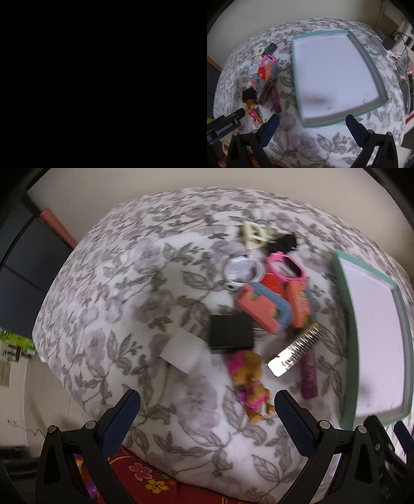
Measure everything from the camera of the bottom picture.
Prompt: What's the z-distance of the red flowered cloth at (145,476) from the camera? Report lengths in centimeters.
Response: Roughly 13.5 centimeters.

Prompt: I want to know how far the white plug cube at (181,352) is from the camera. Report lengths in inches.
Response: 6.8 inches or so.

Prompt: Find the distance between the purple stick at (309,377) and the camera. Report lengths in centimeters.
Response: It's 15.8 centimeters away.

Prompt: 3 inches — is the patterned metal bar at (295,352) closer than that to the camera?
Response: no

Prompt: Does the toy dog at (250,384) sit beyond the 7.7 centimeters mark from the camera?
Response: yes

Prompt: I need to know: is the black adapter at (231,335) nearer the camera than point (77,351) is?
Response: yes

